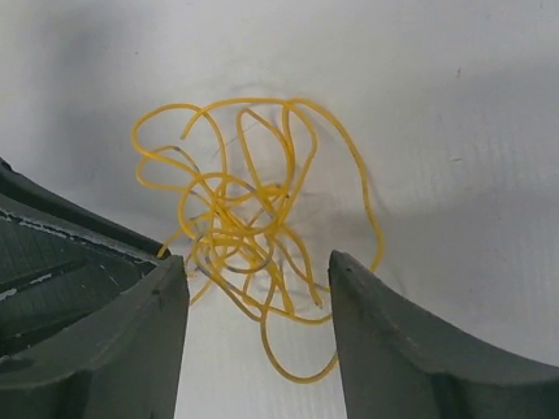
**Please determine whether the spot at pixel <486, 3> is closer to the camera than the spot at pixel <226, 197>. Answer yes or no.**
Yes.

**Range to the spot at pixel <190, 180>? Tell me briefly.**
24cm from the camera.

**For the spot at pixel <1, 167> and the spot at pixel <167, 354>, which is farther from the camera? Answer in a sentence.**
That would be the spot at pixel <1, 167>.

**How far is the spot at pixel <190, 320> from where the picture was taken? Tell me briefly.**
24cm.

**Distance of the spot at pixel <113, 389> from the lens? Answer in a sentence.**
I'd estimate 8cm.

**what is distance between the spot at pixel <226, 197> and the spot at pixel <167, 354>
Tell me briefly.**
Around 12cm, point to point.

